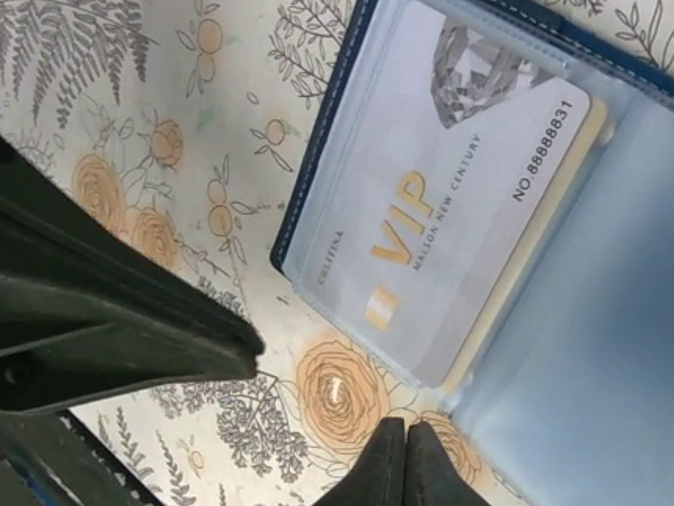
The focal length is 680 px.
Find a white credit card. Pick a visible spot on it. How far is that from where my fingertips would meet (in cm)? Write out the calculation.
Where the fingertips would meet: at (407, 434), depth ~ 14.9 cm
White credit card: at (471, 119), depth ~ 16.2 cm
Forward = object depth - fingertip depth = 16.2 - 14.9 = 1.3 cm
Right of the fingertips ~ 1.5 cm
Down from the fingertips ~ -7.3 cm
Straight-line distance = sqrt(forward**2 + right**2 + down**2) = sqrt(1.3**2 + 1.5**2 + (-7.3)**2) = 7.6 cm
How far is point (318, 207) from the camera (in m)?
0.196
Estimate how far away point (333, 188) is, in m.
0.191
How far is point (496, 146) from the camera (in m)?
0.159
